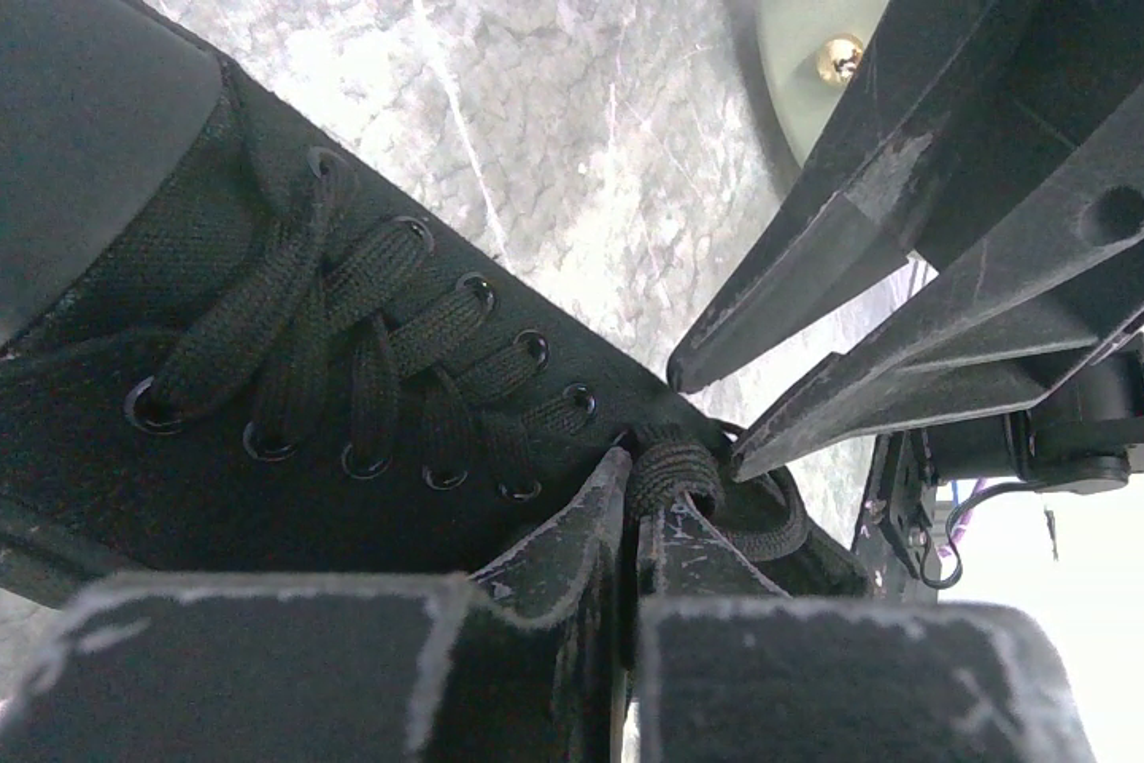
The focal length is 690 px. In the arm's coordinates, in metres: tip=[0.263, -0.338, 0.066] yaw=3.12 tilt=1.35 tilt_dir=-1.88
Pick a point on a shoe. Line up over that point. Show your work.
Shoe: pixel (304, 398)
Spot straight below the gripper: (642, 466)
Offset right in the image ≈ -0.064 m
Offset up in the image ≈ 0.003 m
Image right, in the arm's axes = (cos(yaw), sin(yaw)) = (cos(3.12), sin(3.12)) = (-1.000, 0.022)
Image up, in the arm's axes = (-sin(yaw), cos(yaw)) = (-0.022, -1.000)
Move = offset right * image right + offset up * image up = -0.064 * (-1.000, 0.022) + 0.003 * (-0.022, -1.000) = (0.064, -0.004) m
New position = tip + move = (0.263, -0.338) + (0.064, -0.004) = (0.327, -0.342) m
Length of the move = sqrt(0.064^2 + (-0.004)^2) = 0.064 m
Lined up already (within 0.02 m)? 0.064 >= 0.02, so no
